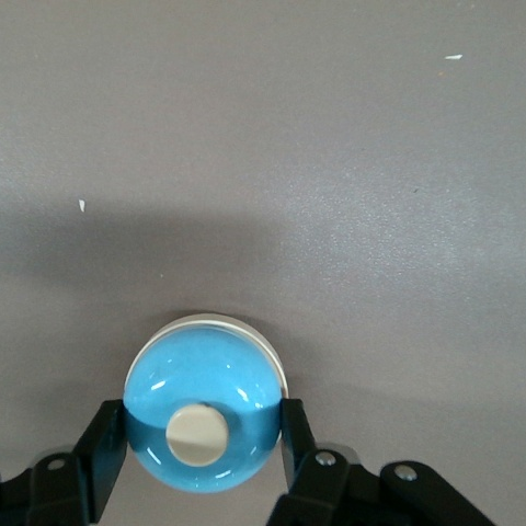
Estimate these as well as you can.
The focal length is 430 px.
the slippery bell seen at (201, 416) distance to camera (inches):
5
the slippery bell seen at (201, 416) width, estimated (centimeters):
5
